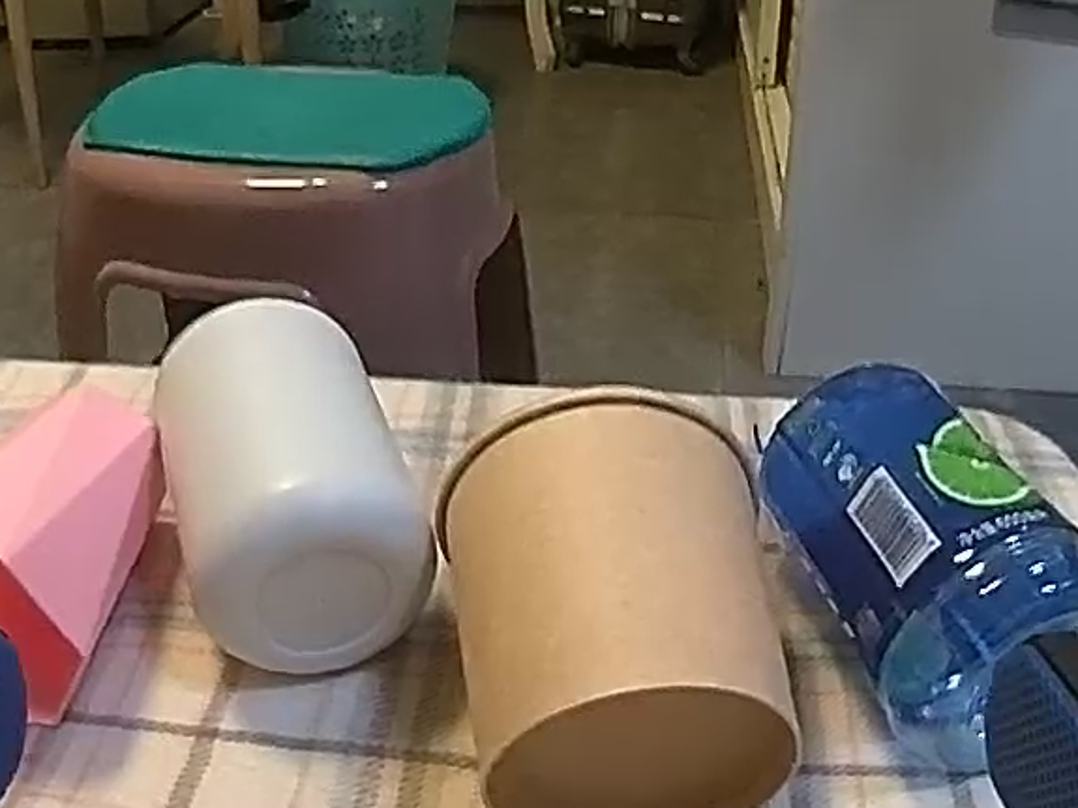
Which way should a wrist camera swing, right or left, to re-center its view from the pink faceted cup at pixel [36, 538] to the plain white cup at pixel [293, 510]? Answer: right
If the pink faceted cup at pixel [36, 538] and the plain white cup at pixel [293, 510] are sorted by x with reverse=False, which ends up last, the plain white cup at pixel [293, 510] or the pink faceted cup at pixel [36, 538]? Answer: the plain white cup
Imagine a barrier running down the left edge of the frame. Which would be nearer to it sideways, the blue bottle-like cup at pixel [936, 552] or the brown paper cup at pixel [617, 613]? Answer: the brown paper cup
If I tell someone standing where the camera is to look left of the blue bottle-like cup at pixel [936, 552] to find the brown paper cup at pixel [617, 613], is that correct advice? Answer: yes
